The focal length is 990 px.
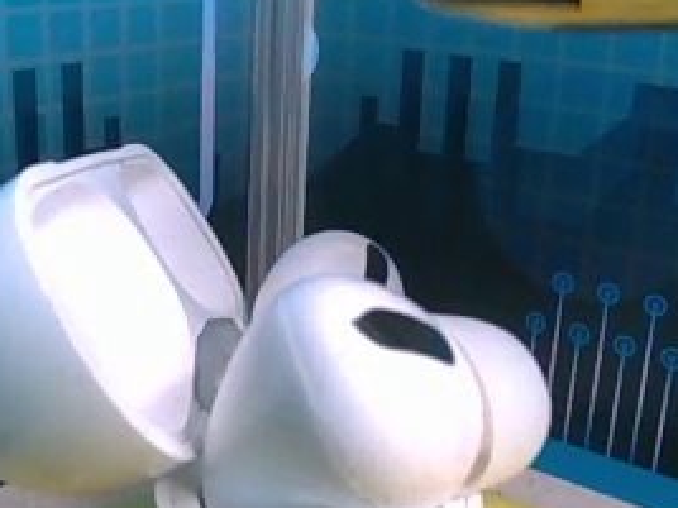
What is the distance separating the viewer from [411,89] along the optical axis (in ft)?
2.706

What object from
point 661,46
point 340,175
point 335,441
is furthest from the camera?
point 340,175

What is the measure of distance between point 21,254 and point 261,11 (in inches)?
32.10

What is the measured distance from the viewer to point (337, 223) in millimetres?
901

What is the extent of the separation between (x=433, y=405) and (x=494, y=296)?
78.6cm

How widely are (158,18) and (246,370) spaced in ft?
2.414

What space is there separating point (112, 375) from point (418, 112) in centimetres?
78.3

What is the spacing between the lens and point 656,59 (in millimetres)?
713

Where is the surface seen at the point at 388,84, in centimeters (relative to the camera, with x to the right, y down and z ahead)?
(4.2, -14.5, 83.5)

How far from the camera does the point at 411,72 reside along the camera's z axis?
820 mm

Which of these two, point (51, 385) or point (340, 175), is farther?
point (340, 175)

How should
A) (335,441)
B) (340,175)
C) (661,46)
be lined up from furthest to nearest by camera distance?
(340,175)
(661,46)
(335,441)

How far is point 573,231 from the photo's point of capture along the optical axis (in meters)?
0.782

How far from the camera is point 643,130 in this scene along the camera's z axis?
2.398 feet

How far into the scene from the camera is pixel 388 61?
2.722 feet

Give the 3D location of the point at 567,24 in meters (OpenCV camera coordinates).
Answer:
(0.029, -0.029, 0.124)

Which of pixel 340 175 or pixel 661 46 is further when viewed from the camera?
pixel 340 175

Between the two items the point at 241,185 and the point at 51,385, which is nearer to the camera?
the point at 51,385

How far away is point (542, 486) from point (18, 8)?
1.670 ft

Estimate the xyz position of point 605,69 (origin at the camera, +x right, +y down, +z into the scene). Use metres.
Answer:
(0.198, -0.138, 0.734)

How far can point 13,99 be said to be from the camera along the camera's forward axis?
655mm

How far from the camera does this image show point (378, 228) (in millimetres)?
879

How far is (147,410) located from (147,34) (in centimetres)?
72.6
